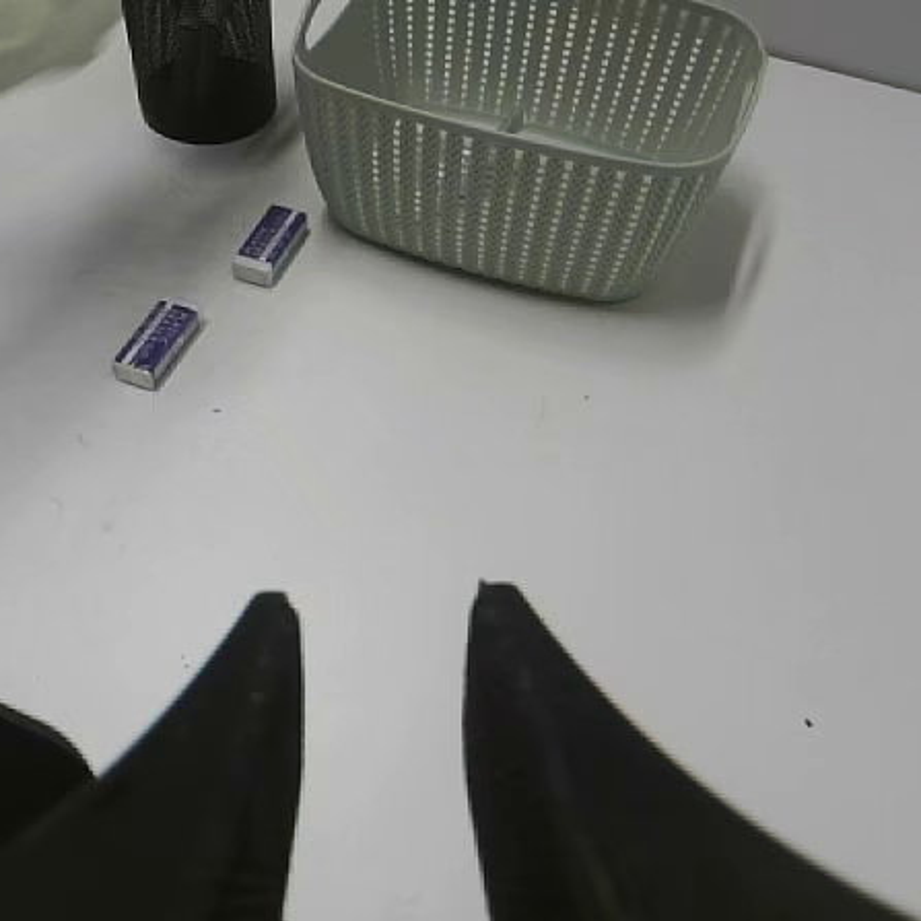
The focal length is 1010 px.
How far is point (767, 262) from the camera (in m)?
0.513
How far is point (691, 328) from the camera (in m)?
0.482
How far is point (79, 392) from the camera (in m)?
0.445
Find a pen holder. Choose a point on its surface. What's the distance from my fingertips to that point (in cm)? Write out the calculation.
Where the fingertips would meet: at (390, 670), depth: about 12.1 cm
Pen holder: at (198, 73), depth: about 53.3 cm
Forward = object depth - fingertip depth = 53.3 - 12.1 = 41.2 cm
Right of the fingertips: about -10.4 cm
Down from the fingertips: about -22.7 cm
Straight-line distance = sqrt(forward^2 + right^2 + down^2) = sqrt(41.2^2 + (-10.4)^2 + (-22.7)^2) = 48.2 cm
